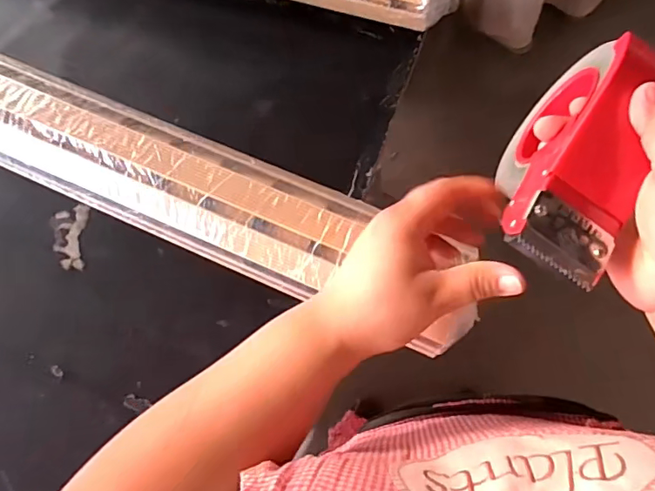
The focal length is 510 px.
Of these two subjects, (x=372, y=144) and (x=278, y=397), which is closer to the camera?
(x=278, y=397)

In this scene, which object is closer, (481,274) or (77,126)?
(481,274)

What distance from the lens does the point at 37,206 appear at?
532mm

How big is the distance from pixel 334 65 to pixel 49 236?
1.115 feet

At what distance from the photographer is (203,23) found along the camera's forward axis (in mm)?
574

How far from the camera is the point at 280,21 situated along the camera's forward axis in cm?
56.8

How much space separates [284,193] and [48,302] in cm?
26.9

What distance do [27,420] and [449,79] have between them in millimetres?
1249

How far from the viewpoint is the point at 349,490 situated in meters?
0.249

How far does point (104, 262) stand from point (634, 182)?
0.471 metres

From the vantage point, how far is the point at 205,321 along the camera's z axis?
49.6cm

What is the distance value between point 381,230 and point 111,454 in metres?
0.202

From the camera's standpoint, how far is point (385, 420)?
1.417ft

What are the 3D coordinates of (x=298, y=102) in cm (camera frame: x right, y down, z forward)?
(-3.0, -15.9, 55.0)

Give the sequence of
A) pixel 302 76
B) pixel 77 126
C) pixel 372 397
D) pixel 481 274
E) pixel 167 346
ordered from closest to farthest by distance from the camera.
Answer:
pixel 481 274 < pixel 77 126 < pixel 167 346 < pixel 302 76 < pixel 372 397

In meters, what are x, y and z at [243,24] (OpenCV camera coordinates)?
(-0.094, -0.254, 0.572)

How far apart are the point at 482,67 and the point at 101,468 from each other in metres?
1.366

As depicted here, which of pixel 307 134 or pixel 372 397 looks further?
pixel 372 397

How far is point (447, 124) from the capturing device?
142.4 cm

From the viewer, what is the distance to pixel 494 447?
28.6 centimetres

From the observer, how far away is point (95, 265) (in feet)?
1.733

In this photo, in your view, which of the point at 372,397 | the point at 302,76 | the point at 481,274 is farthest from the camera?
the point at 372,397

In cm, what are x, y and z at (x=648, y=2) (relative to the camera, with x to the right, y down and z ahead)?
(147.0, -111.5, 211.8)
